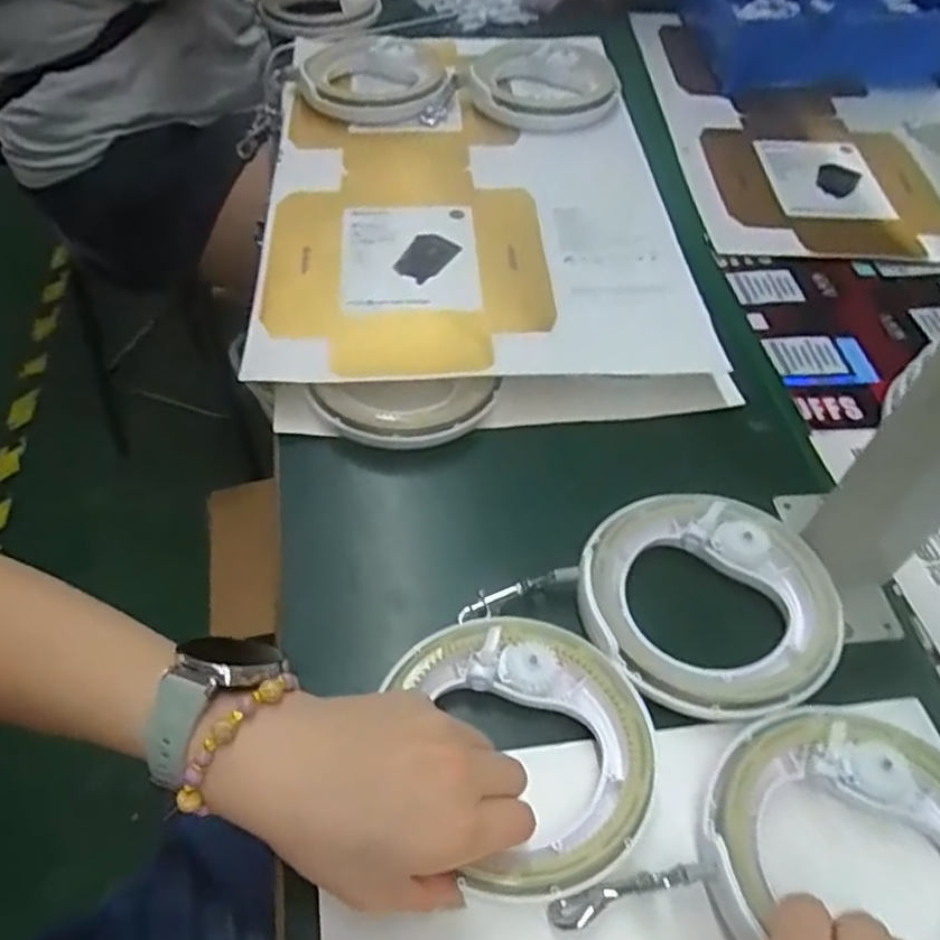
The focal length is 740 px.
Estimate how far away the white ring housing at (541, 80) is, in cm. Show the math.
Edge pixels: (465, 86), (620, 86)
Actual size ≈ 13.8 cm
Size in pixels = 620 - 465 = 155 px
Distance = focal length * actual size / size in pixels = 740 * 13.8 / 155 = 65.9 cm
